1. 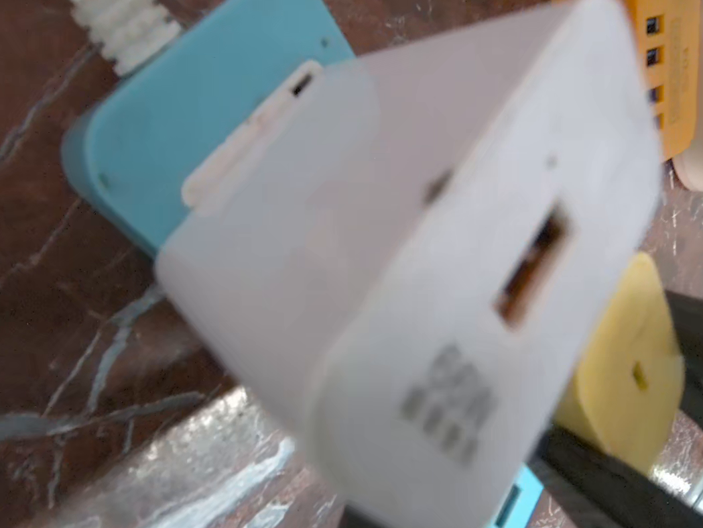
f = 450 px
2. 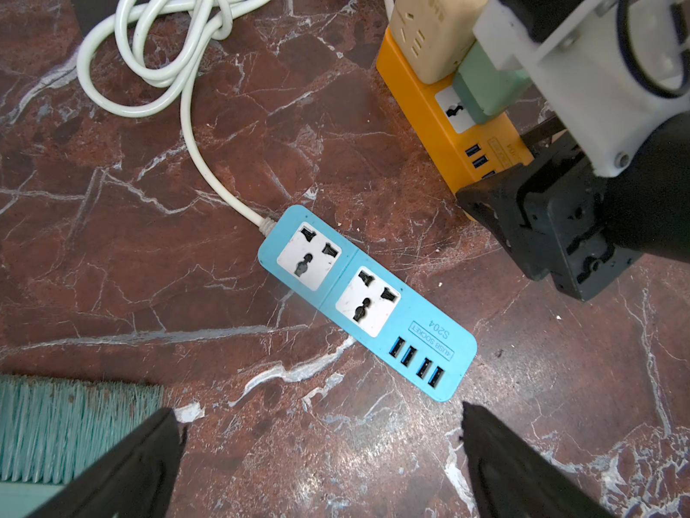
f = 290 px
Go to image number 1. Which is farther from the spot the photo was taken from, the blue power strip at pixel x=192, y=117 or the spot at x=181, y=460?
spot at x=181, y=460
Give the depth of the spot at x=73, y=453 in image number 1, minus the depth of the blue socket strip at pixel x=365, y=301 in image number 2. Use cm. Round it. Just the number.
-10
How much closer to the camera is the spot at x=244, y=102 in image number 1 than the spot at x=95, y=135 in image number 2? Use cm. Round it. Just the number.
14
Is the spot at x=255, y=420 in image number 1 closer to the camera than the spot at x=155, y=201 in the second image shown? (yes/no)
Yes.
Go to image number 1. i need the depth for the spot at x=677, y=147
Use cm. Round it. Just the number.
16
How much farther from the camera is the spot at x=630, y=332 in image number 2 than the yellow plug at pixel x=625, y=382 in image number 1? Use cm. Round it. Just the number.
18
